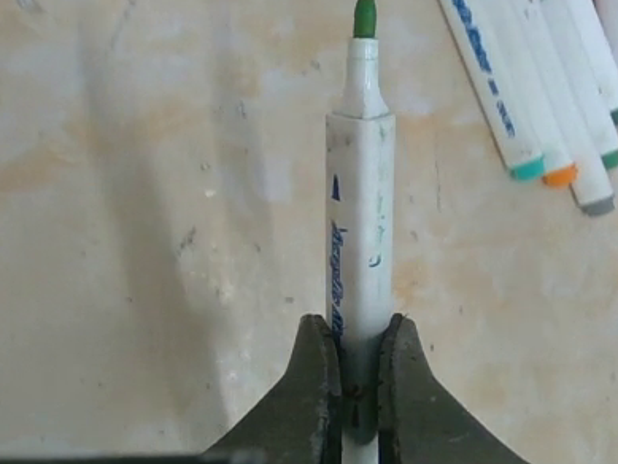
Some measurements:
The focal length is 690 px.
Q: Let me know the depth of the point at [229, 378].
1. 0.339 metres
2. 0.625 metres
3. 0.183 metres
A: 3
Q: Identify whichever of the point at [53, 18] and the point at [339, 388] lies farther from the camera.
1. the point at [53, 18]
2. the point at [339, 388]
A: 1
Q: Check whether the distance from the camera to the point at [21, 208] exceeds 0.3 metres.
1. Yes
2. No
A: 2
